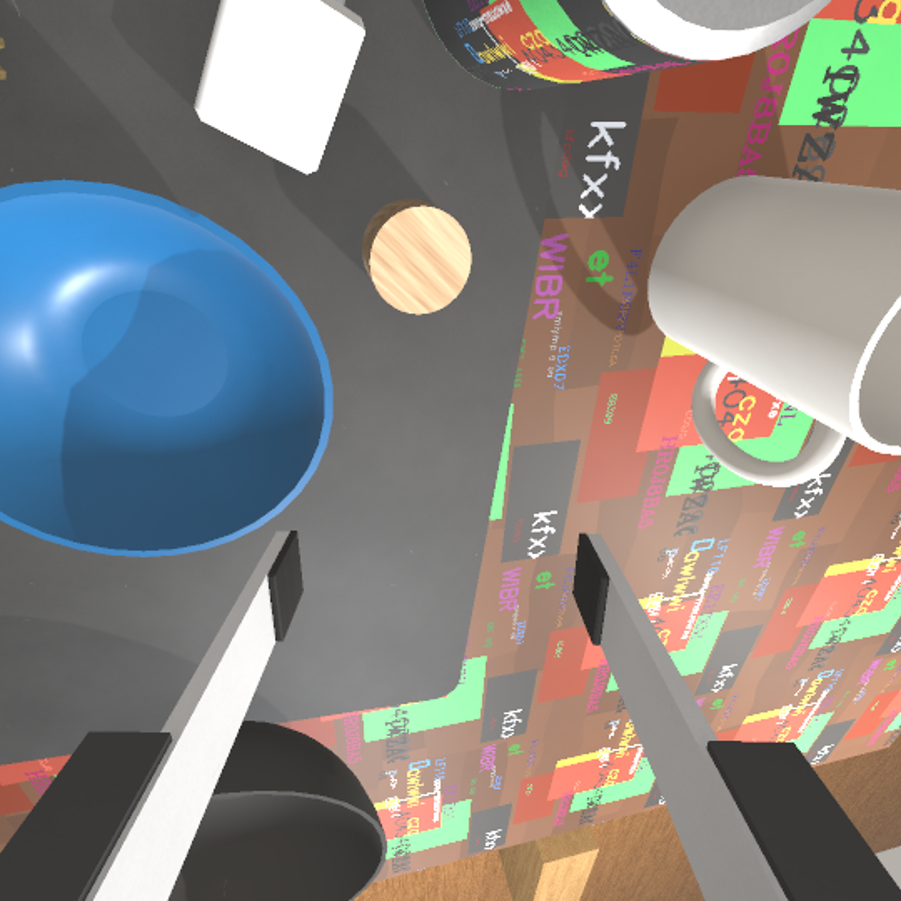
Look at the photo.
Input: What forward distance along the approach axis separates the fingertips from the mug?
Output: 3.5 centimetres.
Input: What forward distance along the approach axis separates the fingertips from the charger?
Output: 5.4 centimetres.
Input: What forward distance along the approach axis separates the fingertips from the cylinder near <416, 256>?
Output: 6.7 centimetres.
